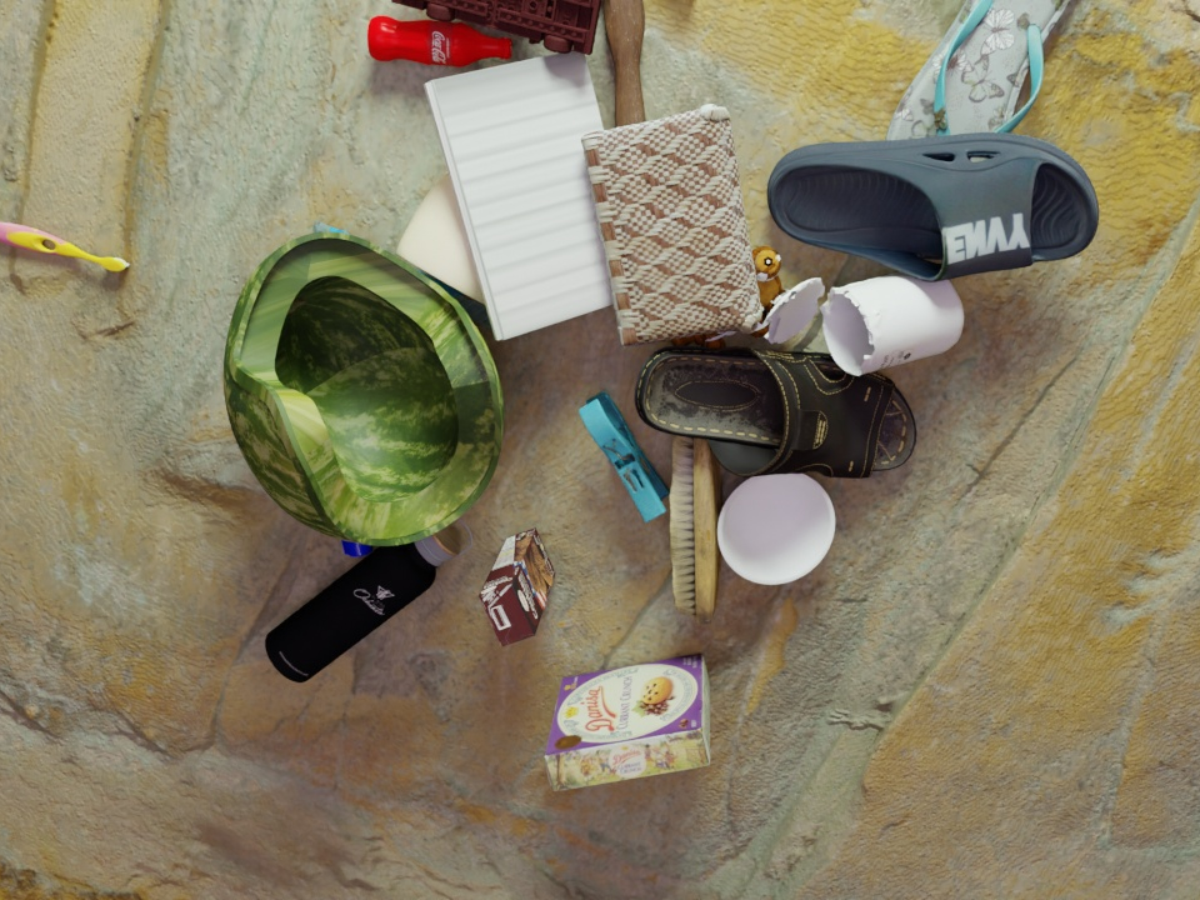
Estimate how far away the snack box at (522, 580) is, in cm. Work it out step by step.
Opposite edges: (516, 534), (516, 642)
Physical size across the view ≈ 9.9 cm
Apparent size = 642 - 534 = 108 px
Focal length ≈ 1150 px
Depth = focal length · physical size / apparent size = 1150 · 9.9 / 108 = 105.4 cm
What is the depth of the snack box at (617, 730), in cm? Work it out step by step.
Opposite edges: (547, 738), (709, 709)
Physical size across the view ≈ 15.4 cm
Apparent size = √((709 - 547)² + (738 - 709)²) = 165 px
Depth = focal length · physical size / apparent size = 1150 · 15.4 / 165 = 107.3 cm
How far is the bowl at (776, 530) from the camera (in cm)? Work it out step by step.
Opposite edges: (717, 529), (836, 529)
Physical size across the view ≈ 11.0 cm
Apparent size = 836 - 717 = 119 px
Depth = focal length · physical size / apparent size = 1150 · 11.0 / 119 = 106.3 cm
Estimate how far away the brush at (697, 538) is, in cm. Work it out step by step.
Opposite edges: (694, 439), (694, 615)
Physical size across the view ≈ 16.3 cm
Apparent size = 615 - 439 = 176 px
Depth = focal length · physical size / apparent size = 1150 · 16.3 / 176 = 106.5 cm
